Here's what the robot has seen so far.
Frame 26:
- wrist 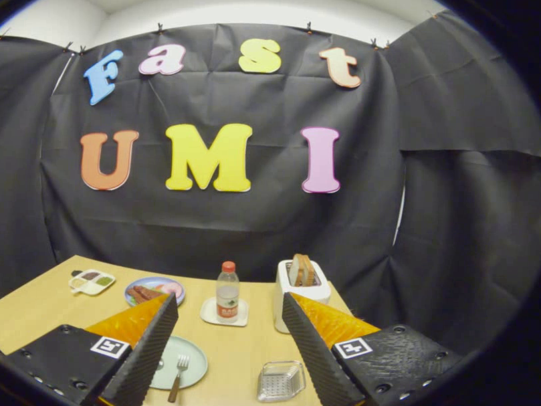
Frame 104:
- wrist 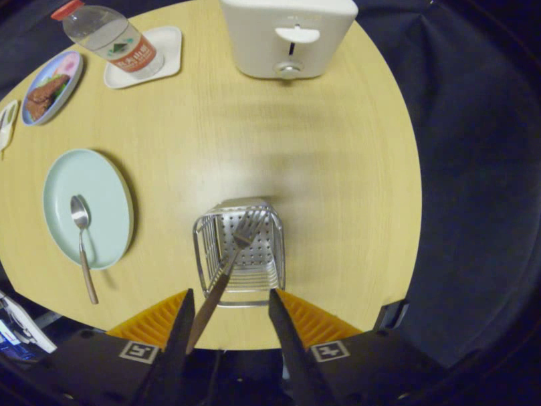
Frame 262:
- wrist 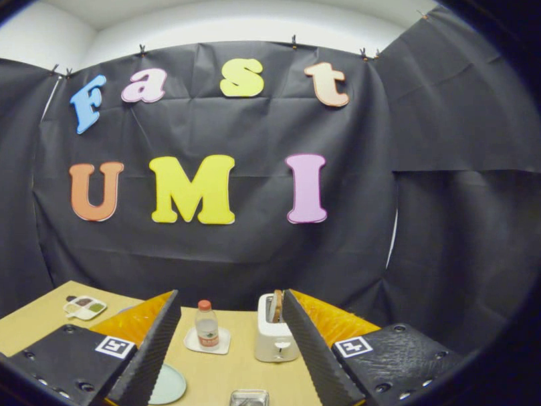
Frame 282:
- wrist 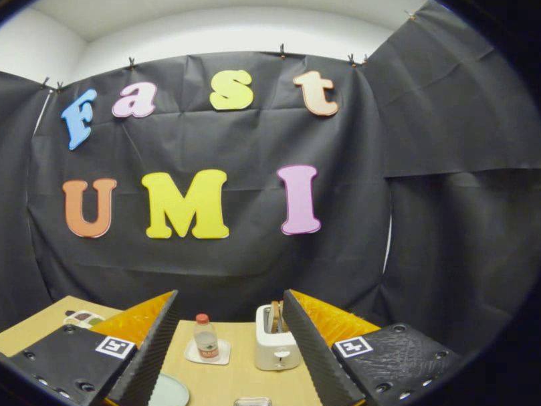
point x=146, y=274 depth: 29.1 inches
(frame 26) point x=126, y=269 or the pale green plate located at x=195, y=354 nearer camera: the pale green plate located at x=195, y=354
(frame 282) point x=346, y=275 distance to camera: 32.3 inches
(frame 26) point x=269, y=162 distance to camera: 32.5 inches
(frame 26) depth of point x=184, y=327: 17.4 inches
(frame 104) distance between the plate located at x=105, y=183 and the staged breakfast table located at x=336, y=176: 12.2 inches
